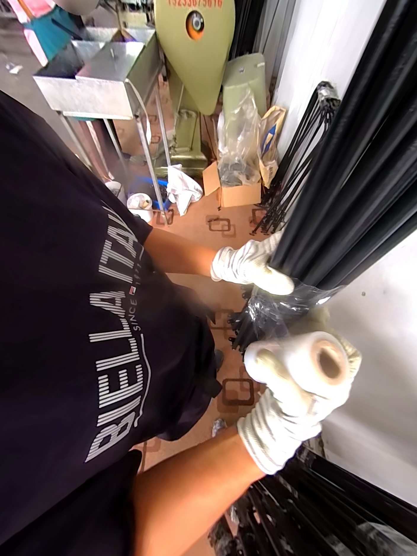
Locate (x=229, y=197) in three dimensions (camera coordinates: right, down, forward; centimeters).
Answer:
(17.0, -65.5, 160.7)

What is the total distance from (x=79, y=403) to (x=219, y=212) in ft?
5.718

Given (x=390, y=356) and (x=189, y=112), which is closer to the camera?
(x=390, y=356)

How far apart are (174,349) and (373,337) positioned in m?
0.833

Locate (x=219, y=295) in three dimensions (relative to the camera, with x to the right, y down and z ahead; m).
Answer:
(0.087, 0.134, 1.500)

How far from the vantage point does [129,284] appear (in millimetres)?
204

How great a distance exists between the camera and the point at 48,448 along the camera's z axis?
118 mm

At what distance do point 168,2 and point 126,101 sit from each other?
1.814 ft

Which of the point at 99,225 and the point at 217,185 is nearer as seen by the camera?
the point at 99,225

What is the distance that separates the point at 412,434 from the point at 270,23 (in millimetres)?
2807

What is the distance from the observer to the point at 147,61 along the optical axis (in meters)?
0.997

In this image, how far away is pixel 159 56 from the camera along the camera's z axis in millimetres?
1097

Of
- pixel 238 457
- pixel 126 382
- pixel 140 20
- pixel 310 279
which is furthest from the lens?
pixel 140 20

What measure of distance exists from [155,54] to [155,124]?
3.791ft

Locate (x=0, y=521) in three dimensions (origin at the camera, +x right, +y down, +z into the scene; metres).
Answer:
(-0.107, 0.125, 0.101)

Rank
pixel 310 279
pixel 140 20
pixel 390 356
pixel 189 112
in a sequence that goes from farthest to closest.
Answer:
pixel 189 112 > pixel 140 20 > pixel 390 356 > pixel 310 279

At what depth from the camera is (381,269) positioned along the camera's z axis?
698mm

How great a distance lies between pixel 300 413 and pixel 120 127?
104.57 inches

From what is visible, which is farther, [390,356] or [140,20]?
[140,20]

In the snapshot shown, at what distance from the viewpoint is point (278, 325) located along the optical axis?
0.244 meters

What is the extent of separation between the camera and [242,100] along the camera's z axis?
1133 millimetres

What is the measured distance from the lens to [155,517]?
188 millimetres

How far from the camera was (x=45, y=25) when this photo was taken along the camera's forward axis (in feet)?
3.202
